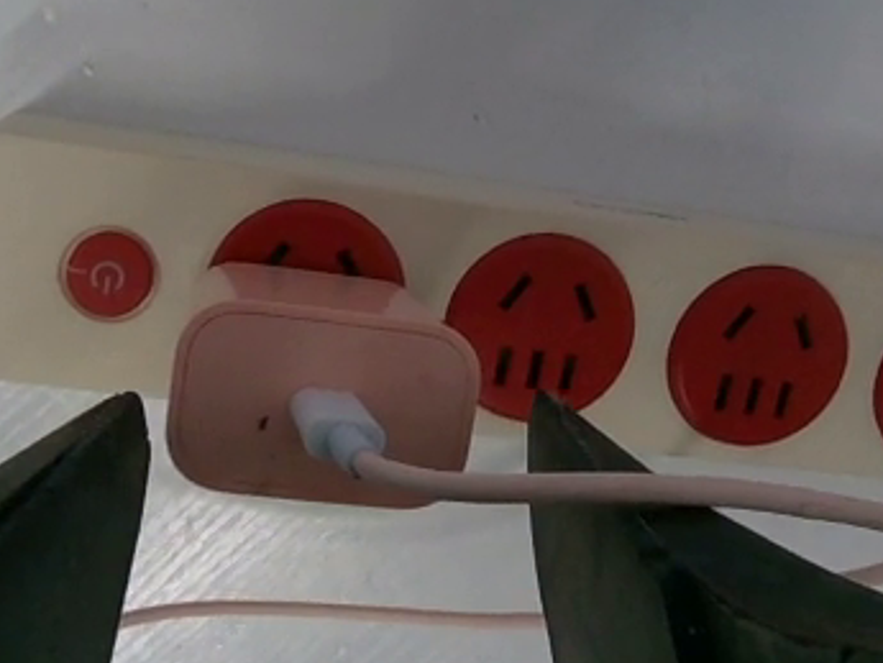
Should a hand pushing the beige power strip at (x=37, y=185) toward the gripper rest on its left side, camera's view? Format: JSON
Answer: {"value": "yes"}
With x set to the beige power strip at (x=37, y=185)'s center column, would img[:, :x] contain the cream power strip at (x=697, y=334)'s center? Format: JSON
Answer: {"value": "no"}
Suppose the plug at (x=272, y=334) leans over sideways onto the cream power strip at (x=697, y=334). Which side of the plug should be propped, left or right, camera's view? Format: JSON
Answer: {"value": "right"}
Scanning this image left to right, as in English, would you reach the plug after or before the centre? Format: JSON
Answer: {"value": "before"}
